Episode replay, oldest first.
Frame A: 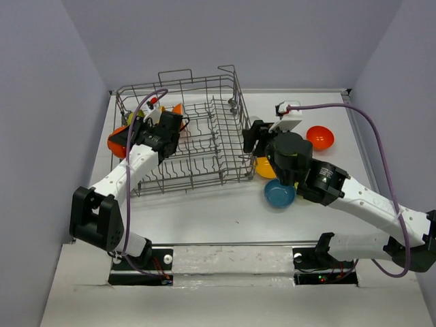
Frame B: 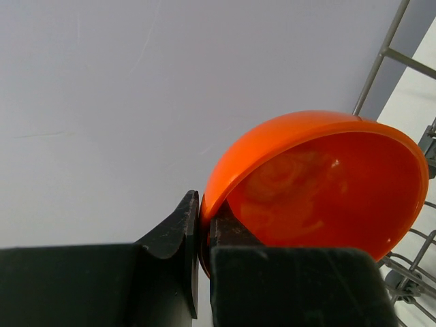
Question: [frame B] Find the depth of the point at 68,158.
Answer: I'd estimate 33.0 cm.

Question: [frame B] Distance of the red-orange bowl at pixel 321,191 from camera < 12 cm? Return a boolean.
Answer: False

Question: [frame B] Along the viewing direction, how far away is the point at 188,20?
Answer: About 28.6 cm.

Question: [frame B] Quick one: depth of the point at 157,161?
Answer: Its depth is about 35.7 cm.

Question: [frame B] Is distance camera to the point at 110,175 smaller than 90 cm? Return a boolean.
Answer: True

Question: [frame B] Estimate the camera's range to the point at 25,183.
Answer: Close to 33.2 cm.

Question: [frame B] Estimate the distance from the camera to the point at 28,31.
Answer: Depth: 26.2 cm.

